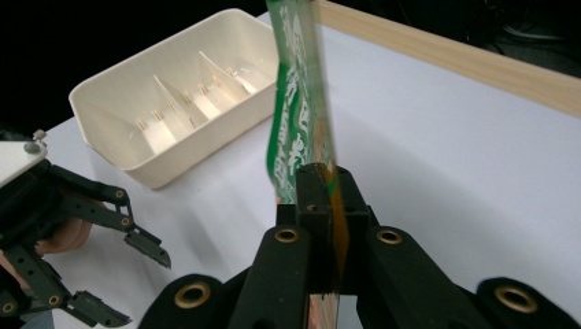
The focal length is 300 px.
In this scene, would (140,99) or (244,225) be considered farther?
(140,99)

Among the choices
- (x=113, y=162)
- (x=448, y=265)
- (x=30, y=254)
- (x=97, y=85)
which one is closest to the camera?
(x=30, y=254)

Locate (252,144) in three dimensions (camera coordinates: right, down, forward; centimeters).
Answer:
(-4.5, -2.4, 36.2)

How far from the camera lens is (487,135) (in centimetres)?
29.8

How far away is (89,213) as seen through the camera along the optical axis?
8.52 inches

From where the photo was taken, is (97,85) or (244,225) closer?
(244,225)

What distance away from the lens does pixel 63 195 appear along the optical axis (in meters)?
0.22

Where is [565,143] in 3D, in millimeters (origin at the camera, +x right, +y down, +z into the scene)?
(256, -20, 275)

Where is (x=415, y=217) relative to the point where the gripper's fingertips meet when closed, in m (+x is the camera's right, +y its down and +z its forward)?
(0.102, 0.040, 0.149)

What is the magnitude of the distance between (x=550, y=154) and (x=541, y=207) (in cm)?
6.1

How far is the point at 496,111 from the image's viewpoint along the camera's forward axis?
0.32 meters

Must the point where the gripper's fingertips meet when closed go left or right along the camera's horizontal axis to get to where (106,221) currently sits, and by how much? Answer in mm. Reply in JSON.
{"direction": "left", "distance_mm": 143}

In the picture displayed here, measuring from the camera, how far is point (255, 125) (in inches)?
14.92

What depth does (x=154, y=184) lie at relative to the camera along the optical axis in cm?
33.5

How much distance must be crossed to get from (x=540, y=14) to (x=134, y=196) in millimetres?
1930

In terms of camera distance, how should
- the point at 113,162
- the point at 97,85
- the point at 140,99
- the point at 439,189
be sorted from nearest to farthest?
the point at 439,189, the point at 113,162, the point at 97,85, the point at 140,99

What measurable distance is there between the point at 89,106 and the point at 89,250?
172 mm

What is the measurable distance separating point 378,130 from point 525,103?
6.08 inches

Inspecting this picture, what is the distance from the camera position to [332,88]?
40.0 centimetres

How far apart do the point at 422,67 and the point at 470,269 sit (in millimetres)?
266

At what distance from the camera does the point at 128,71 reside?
0.37m

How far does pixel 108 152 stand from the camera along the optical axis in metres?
0.32

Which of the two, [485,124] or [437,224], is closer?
[437,224]

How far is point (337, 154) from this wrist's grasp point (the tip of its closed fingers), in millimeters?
219

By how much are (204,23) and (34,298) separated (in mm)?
349

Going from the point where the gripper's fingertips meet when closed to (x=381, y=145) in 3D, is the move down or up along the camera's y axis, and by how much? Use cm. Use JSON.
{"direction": "up", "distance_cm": 2.6}

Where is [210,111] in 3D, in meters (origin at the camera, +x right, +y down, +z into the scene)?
(-0.113, -0.075, 0.424)
